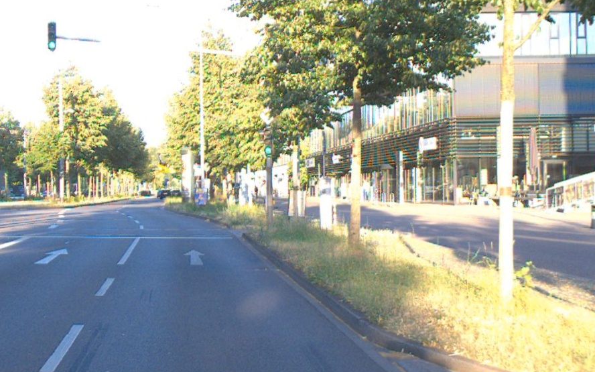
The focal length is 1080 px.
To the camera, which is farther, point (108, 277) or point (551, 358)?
point (108, 277)

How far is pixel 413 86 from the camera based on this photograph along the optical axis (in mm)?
22365

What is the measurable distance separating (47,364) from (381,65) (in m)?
12.0

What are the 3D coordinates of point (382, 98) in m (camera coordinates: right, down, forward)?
(1.76, -1.73, 22.56)

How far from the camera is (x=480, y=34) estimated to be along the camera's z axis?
20605 millimetres

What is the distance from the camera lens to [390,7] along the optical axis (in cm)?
1919

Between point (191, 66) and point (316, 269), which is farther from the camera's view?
point (191, 66)

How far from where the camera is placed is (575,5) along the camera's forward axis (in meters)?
12.5

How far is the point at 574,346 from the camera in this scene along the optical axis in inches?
355

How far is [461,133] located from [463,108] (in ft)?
4.88

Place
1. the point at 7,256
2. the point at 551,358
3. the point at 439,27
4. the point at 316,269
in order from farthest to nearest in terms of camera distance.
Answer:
the point at 7,256
the point at 439,27
the point at 316,269
the point at 551,358

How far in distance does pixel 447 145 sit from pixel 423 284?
53159mm

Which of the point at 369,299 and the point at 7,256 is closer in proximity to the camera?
the point at 369,299

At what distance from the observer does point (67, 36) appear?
111 ft

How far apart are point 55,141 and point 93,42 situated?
42680mm

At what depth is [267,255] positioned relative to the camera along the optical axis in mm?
23050

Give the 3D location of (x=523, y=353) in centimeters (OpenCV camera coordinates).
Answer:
(179, 127, 883)

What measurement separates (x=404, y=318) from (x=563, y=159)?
187 ft

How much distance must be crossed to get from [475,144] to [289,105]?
3714 centimetres

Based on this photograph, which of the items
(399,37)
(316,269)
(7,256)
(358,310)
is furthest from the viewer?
(7,256)

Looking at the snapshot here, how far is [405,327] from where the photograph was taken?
10.5 metres

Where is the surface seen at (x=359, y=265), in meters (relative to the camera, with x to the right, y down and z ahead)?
(0.97, 1.19, 17.22)

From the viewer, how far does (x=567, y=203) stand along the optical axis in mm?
49085
